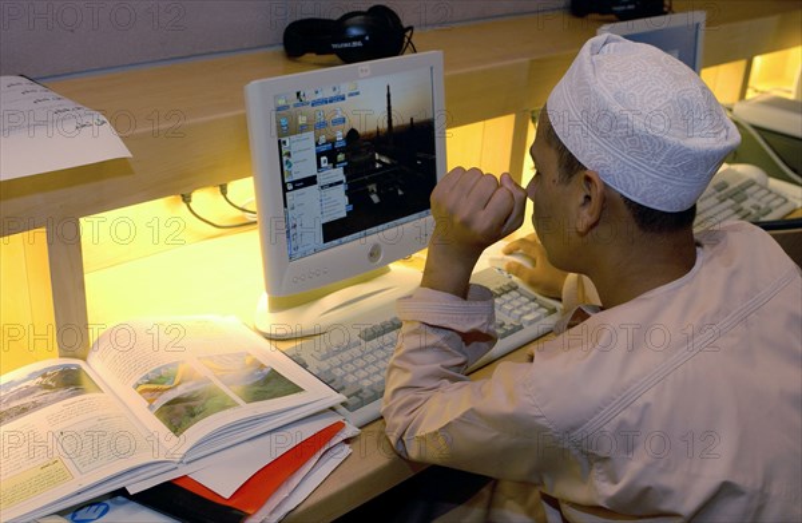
### Measure the monitor stand at (333, 304) to the white paper at (258, 454), straight line. Answer in centimeters. Number only.
38

### What distance is the monitor stand from the camera at? Answer in centimeters. Number only.
183

### From the viewpoint of this shot, is the white keyboard at (381, 335) under 240 centimeters away? Yes or no?
Yes

### Depth check: is the white paper at (258, 454) in front of the spot at pixel (346, 96) from the camera's point of view? Yes or no?
Yes

